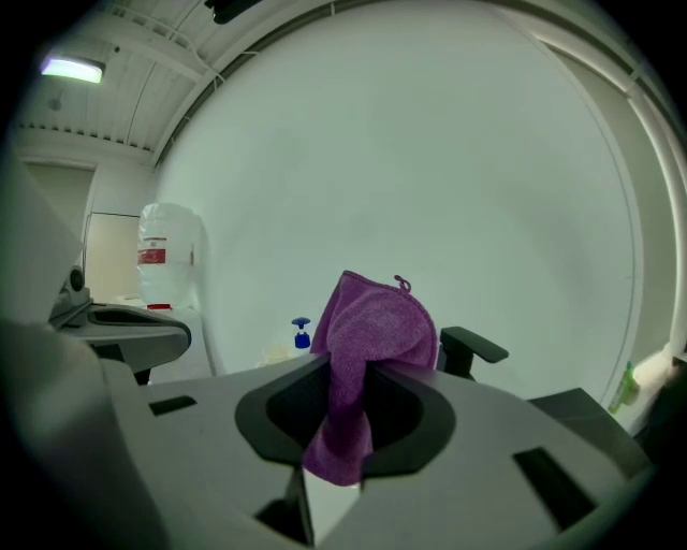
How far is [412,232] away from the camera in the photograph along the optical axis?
26.4 centimetres

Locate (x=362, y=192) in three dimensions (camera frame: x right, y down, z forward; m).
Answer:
(0.034, -0.157, 0.293)

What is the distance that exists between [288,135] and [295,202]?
223 millimetres

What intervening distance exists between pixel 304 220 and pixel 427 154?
285mm

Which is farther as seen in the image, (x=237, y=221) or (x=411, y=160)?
(x=237, y=221)

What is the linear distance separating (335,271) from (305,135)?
360mm

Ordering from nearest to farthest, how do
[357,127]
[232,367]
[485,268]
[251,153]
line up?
[485,268] → [357,127] → [251,153] → [232,367]

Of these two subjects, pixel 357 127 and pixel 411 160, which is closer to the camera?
pixel 411 160

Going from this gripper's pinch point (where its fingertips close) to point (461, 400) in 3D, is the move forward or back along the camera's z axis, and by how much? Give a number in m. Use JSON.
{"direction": "back", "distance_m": 0.062}

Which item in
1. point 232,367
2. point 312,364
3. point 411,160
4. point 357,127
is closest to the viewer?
point 312,364

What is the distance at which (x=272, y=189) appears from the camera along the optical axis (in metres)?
0.385

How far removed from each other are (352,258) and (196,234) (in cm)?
75.0

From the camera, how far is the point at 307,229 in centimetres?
34.6

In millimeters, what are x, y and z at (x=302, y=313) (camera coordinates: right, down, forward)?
(-98, 91, 364)

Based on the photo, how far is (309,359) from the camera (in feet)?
0.302

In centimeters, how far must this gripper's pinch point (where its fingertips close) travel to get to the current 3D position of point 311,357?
1.8

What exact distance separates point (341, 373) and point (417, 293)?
0.719ft

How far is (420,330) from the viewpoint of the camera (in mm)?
89

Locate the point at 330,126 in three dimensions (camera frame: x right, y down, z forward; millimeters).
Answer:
(-35, -356, 309)

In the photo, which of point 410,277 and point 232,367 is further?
point 232,367

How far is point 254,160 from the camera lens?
412mm

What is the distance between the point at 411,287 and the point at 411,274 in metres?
0.023

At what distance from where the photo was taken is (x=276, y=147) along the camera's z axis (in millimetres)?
377

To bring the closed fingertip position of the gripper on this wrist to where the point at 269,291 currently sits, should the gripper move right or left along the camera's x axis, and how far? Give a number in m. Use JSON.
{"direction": "left", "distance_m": 0.188}

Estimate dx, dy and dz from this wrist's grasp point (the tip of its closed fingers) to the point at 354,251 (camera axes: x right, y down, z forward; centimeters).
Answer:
(2.7, -9.6, 20.1)

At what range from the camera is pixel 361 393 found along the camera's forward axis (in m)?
0.090

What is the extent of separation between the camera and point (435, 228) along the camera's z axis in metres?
0.248
